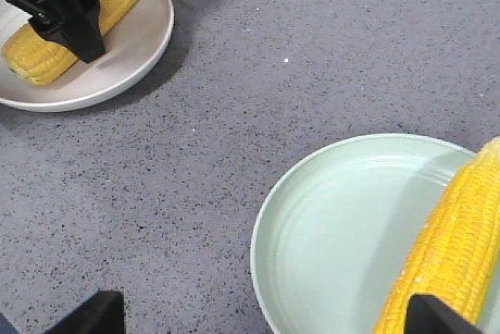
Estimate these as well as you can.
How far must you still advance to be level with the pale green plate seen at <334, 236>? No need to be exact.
Approximately 24 cm
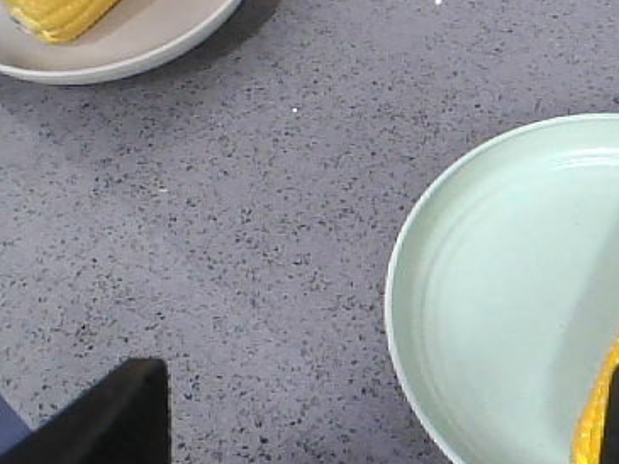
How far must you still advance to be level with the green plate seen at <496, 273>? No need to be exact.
Approximately 24 cm
